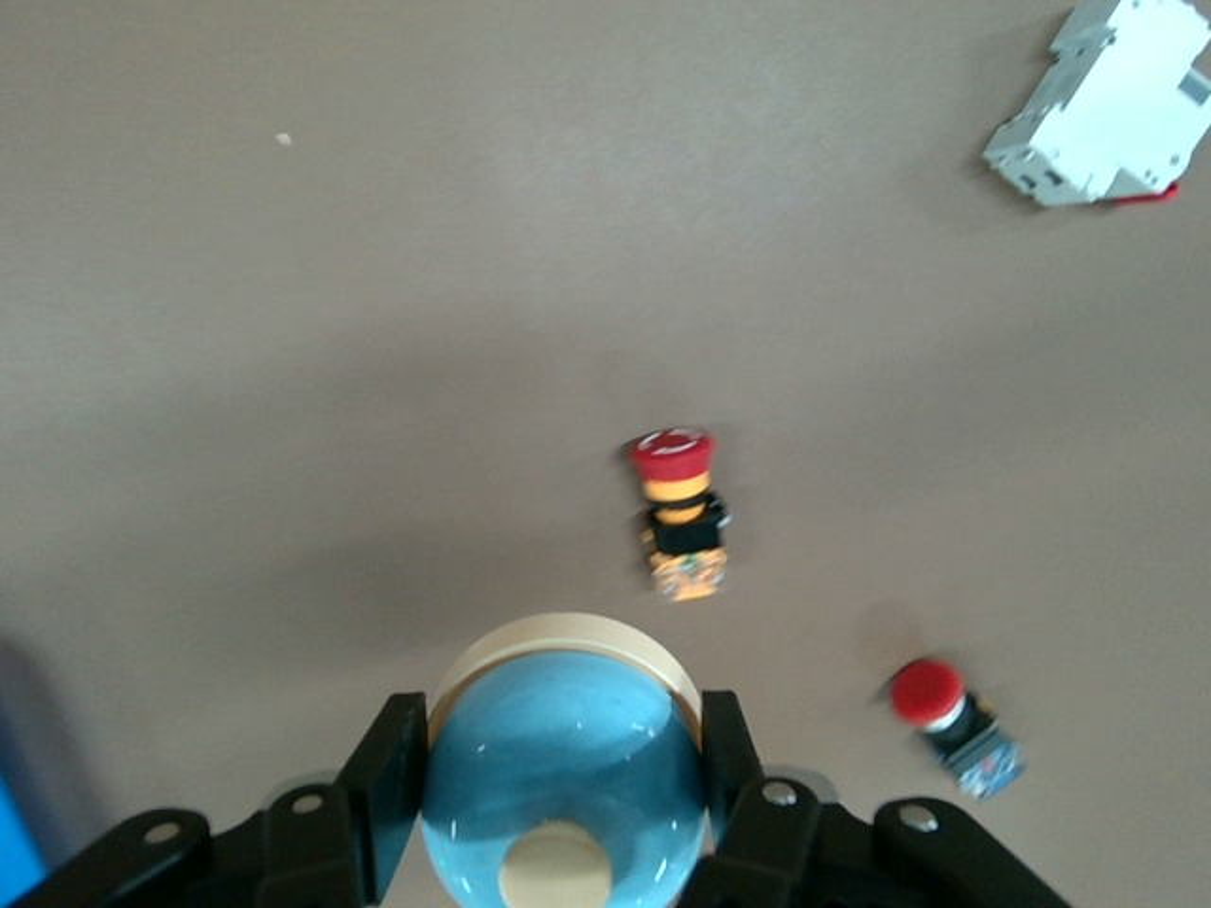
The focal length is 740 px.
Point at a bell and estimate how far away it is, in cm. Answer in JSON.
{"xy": [568, 759], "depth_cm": 12.2}
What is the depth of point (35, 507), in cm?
33.9
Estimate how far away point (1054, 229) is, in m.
0.35
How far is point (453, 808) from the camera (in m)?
0.13
